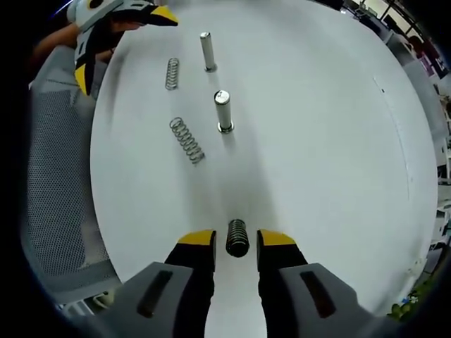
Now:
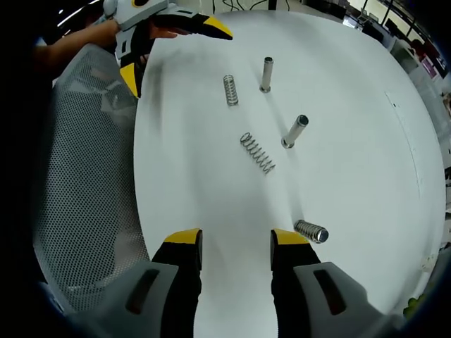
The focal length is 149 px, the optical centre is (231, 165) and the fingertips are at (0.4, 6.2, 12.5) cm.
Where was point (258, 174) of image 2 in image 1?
[187, 163]
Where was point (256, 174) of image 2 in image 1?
[184, 164]
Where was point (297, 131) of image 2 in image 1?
[219, 111]
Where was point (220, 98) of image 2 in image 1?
[163, 83]
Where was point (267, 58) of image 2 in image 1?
[203, 34]
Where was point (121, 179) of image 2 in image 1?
[82, 170]
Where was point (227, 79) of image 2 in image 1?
[171, 62]
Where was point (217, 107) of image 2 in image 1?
[159, 93]
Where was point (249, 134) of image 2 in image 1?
[179, 120]
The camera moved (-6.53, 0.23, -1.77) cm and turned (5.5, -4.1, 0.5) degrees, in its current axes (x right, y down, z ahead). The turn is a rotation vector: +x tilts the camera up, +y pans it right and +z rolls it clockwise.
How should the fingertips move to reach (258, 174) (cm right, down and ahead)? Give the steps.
In image 1: (187, 163)
Lens distortion: small
Corrected for the turn = (187, 163) rotated by (-5.5, 4.1, -0.5) degrees = (198, 178)
Shift in x = 198 - 258 = -60 px
Pixels from centre = 198 - 231 = -33 px
Depth = (focal length · move right - pixels from centre · move ahead) / shift = (149 · (-6.53) - (-33) · (-1.77)) / (-60) = (-972.97 - 58.41) / (-60) = -1031.38 / (-60) = 17.2 cm
Right of the camera = (x - centre x) · depth / focal length = (258 - 231) · 17.2 / 149 = 3.1 cm
Down from the camera = (y - centre y) · depth / focal length = (174 - 165) · 17.2 / 149 = 1.0 cm
Offset = (right, down, depth) - fingertips = (3.1, 1.0, 17.2) - (0.4, 6.2, 12.5) = (2.7, -5.2, 4.7) cm
Is that point where the fingertips would close? no
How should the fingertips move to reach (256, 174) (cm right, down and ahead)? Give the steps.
In image 1: (184, 164)
Lens distortion: small
Corrected for the turn = (184, 164) rotated by (-5.5, 4.1, -0.5) degrees = (195, 179)
Shift in x = 195 - 256 = -61 px
Pixels from centre = 195 - 231 = -36 px
Depth = (focal length · move right - pixels from centre · move ahead) / shift = (149 · (-6.53) - (-36) · (-1.77)) / (-61) = (-972.97 - 63.72) / (-61) = -1036.69 / (-61) = 17.0 cm
Right of the camera = (x - centre x) · depth / focal length = (256 - 231) · 17.0 / 149 = 2.9 cm
Down from the camera = (y - centre y) · depth / focal length = (174 - 165) · 17.0 / 149 = 1.0 cm
Offset = (right, down, depth) - fingertips = (2.9, 1.0, 17.0) - (0.4, 6.2, 12.5) = (2.5, -5.2, 4.5) cm
Is that point where the fingertips would close? no
